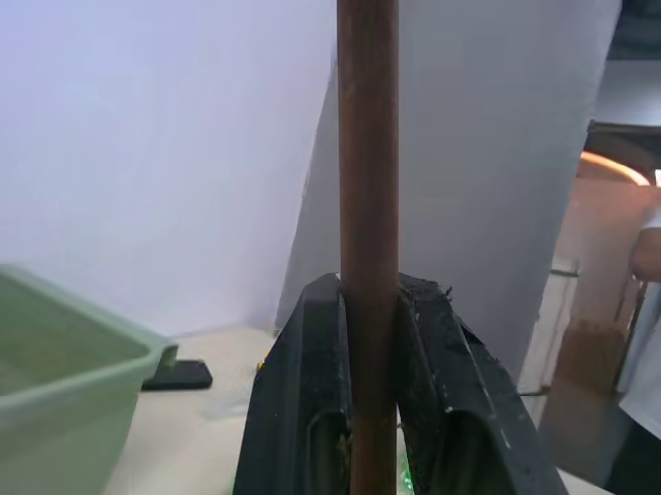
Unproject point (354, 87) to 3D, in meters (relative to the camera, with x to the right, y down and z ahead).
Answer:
(0.004, -0.030, 0.075)

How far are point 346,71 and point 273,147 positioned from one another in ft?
2.49

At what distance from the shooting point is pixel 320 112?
0.91 meters

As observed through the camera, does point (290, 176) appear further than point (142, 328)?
Yes

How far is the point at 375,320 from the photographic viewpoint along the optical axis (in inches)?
3.18

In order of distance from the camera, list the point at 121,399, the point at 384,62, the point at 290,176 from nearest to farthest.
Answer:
the point at 384,62
the point at 121,399
the point at 290,176

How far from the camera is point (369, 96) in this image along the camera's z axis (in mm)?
75

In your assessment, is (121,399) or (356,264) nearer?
(356,264)

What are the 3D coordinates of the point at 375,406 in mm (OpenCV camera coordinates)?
(9, 32, 83)

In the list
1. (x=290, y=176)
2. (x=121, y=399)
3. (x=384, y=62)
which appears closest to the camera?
(x=384, y=62)

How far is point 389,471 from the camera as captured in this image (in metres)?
0.09

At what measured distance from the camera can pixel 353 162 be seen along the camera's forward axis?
78mm

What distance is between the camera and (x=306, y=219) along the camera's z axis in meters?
0.94

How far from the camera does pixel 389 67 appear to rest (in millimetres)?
75

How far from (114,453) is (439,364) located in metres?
0.33

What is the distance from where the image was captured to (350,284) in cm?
8.1

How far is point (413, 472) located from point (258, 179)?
0.77 m

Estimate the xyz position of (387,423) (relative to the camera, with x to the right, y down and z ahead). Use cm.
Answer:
(1.1, 3.6, 8.4)

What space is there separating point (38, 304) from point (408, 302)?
399 millimetres

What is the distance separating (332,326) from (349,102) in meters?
0.04

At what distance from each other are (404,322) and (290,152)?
0.81 metres

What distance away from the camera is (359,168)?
7.8cm

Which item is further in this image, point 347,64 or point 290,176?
point 290,176
